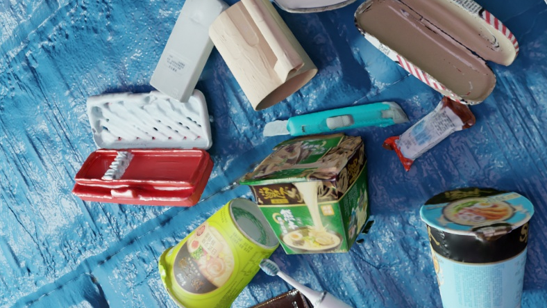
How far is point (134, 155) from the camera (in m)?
0.80
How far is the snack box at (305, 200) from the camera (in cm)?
71.2
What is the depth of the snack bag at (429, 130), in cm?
68.2
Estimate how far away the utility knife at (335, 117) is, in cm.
73.5
